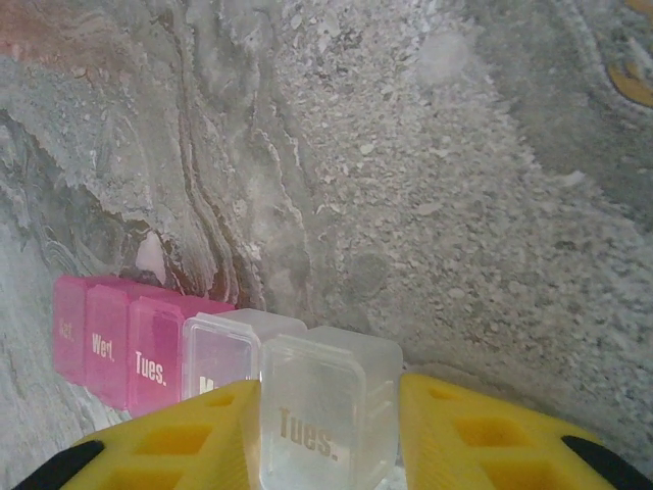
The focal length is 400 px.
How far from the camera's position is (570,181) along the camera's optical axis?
7.7 cm

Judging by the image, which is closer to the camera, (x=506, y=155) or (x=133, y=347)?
(x=506, y=155)

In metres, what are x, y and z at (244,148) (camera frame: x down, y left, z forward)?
(-0.031, 0.027, 0.128)

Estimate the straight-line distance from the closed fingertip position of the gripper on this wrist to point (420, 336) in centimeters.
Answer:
2.5

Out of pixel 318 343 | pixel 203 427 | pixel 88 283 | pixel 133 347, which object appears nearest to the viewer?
pixel 203 427

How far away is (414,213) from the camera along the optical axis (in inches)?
3.77

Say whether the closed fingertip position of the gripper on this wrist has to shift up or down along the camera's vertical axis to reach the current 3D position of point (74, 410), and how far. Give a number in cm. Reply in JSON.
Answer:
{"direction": "down", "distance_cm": 4.9}

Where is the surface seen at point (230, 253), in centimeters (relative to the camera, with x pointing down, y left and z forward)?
(0.3, 3.3, 13.3)

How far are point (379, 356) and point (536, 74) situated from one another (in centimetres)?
6.8

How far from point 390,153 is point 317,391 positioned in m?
0.06

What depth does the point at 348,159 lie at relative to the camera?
0.347 ft

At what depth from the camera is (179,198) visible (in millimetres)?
148

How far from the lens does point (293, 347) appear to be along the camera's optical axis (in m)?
0.09

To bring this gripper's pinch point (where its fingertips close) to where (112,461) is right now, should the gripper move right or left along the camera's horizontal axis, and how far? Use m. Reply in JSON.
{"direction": "left", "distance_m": 0.033}

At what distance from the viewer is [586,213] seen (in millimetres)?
76

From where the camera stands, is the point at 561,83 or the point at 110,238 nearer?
the point at 561,83

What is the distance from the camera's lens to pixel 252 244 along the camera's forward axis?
4.98 inches

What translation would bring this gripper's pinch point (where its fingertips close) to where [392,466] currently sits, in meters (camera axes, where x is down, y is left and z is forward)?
(0.019, -0.015, 0.004)

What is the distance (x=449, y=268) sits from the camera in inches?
3.60

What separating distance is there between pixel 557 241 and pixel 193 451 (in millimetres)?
80

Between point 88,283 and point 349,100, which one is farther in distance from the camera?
point 88,283

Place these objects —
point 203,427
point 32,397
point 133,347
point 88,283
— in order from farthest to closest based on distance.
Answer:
point 32,397 > point 88,283 > point 133,347 > point 203,427

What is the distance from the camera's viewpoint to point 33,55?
21.9 centimetres

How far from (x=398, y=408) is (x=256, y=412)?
1.33 inches

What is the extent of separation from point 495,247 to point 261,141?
7.6 centimetres

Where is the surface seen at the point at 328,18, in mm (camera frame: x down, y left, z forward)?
(-62, 0, 108)
